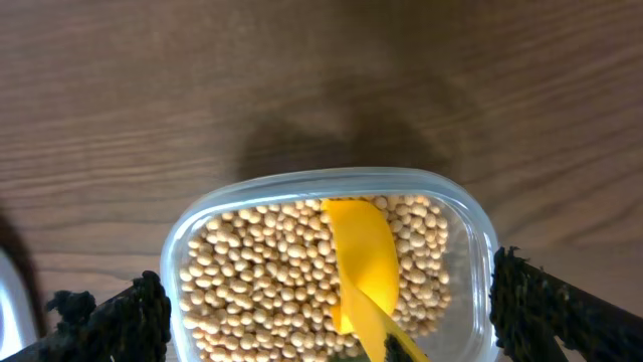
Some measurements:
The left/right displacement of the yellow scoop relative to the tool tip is 2.2 cm to the right.
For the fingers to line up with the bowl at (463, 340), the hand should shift 7.4 cm to the right.
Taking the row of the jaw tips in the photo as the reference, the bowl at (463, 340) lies below it.
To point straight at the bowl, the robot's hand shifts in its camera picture down.
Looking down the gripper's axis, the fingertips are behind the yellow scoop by 5.9 cm.
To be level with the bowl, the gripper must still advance 4.6 cm.
